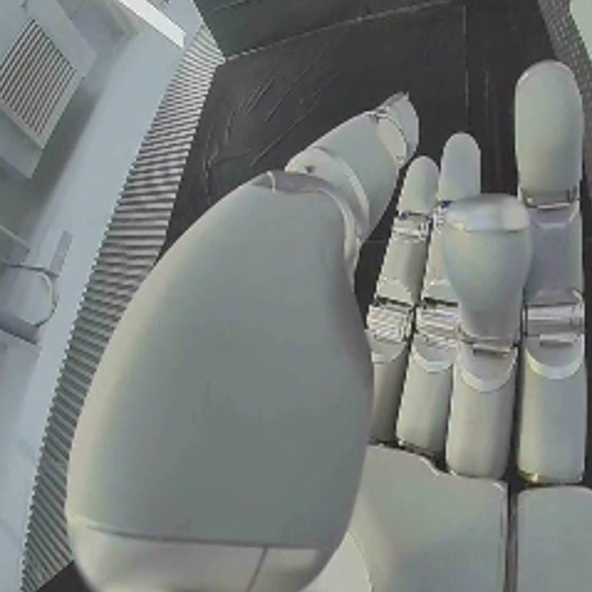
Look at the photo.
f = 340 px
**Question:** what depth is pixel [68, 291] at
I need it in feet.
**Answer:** 4.5 feet

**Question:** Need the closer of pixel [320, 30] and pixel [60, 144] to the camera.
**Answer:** pixel [320, 30]

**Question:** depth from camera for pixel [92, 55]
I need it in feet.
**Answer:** 5.5 feet

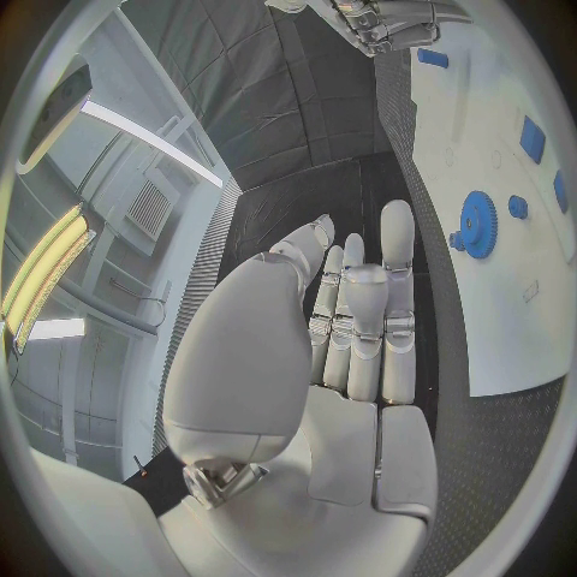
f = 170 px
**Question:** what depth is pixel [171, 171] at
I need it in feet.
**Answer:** 5.0 feet

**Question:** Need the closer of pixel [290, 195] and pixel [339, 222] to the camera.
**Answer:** pixel [339, 222]

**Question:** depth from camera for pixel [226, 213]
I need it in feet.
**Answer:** 4.5 feet

